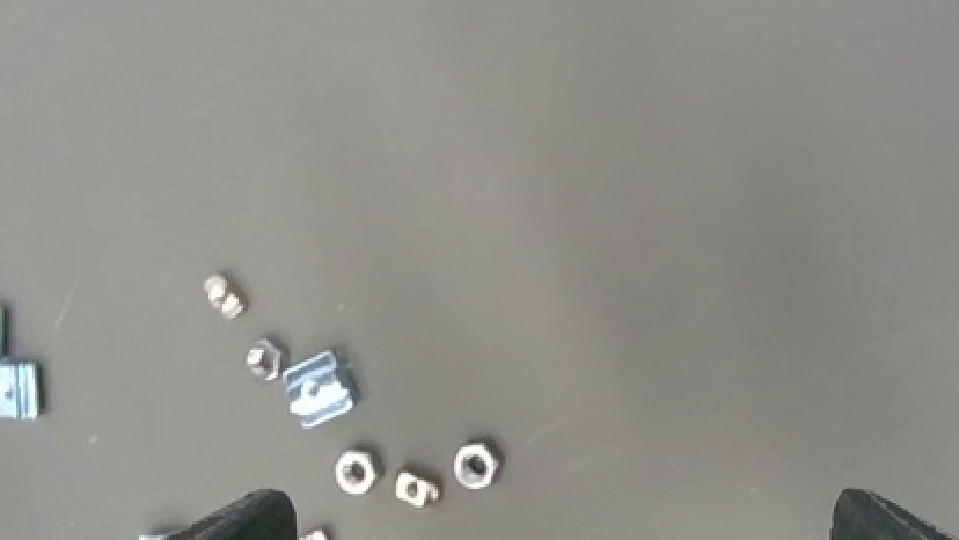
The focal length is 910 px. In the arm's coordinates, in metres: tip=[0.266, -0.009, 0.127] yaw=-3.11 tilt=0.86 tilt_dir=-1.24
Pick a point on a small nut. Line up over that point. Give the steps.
Small nut: pixel (478, 460)
Where the gripper would land: (696, 433)
Gap right in the image: about -0.067 m
Gap up in the image: about -0.011 m
Image right, in the arm's axes = (cos(yaw), sin(yaw)) = (cos(-3.11), sin(-3.11)) = (-1.000, -0.032)
Image up, in the arm's axes = (-sin(yaw), cos(yaw)) = (0.032, -1.000)
Move = gap right * image right + gap up * image up = -0.067 * (-1.000, -0.032) + (-0.011) * (0.032, -1.000) = (0.067, 0.013) m
New position = tip + move = (0.266, -0.009) + (0.067, 0.013) = (0.333, 0.004) m
Distance to move = sqrt(0.067^2 + 0.013^2) = 0.068 m
Lined up to begin with (within 0.02 m)? 0.068 >= 0.02, so no
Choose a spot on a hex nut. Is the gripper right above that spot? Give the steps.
Hex nut: pixel (415, 487)
Where the gripper would land: (696, 433)
Gap right in the image: about -0.089 m
Gap up in the image: about -0.021 m
Image right, in the arm's axes = (cos(yaw), sin(yaw)) = (cos(-3.11), sin(-3.11)) = (-1.000, -0.032)
Image up, in the arm's axes = (-sin(yaw), cos(yaw)) = (0.032, -1.000)
Move = gap right * image right + gap up * image up = -0.089 * (-1.000, -0.032) + (-0.021) * (0.032, -1.000) = (0.088, 0.024) m
New position = tip + move = (0.266, -0.009) + (0.088, 0.024) = (0.354, 0.015) m
Distance to move = sqrt(0.088^2 + 0.024^2) = 0.091 m
Lined up (within 0.02 m)? 0.091 >= 0.02, so no
